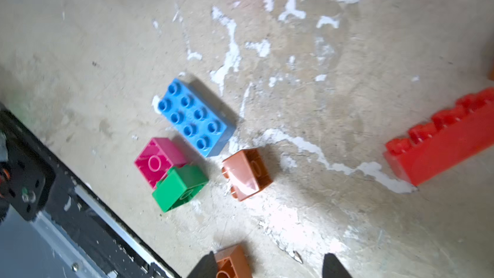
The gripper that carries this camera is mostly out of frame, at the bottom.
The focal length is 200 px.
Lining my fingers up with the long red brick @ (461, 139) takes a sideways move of eleven centimetres to the right.
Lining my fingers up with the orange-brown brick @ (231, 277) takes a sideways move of three centimetres to the left.
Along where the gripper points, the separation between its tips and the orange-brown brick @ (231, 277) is four centimetres.
